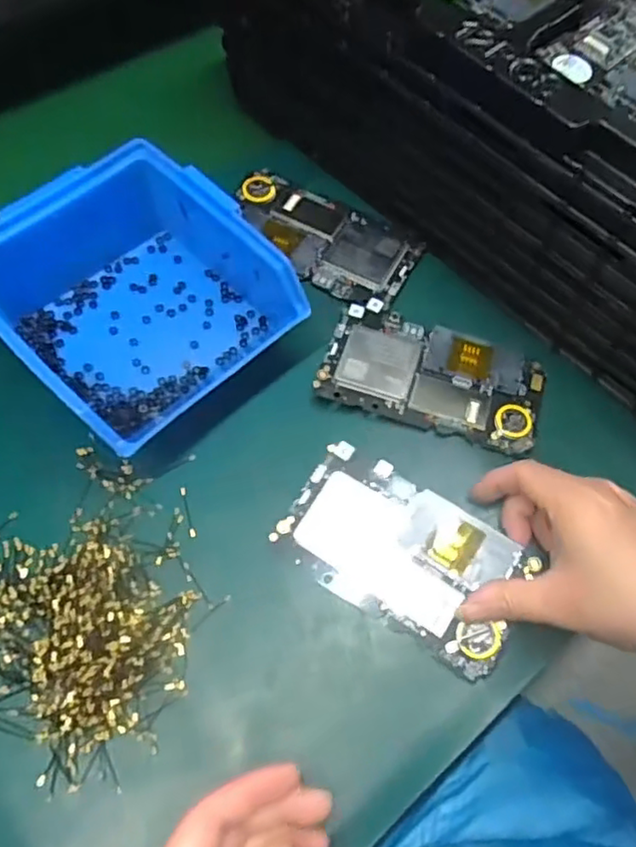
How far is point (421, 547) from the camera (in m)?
0.32
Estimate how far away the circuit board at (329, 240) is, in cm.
40.6
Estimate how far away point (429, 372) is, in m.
0.37
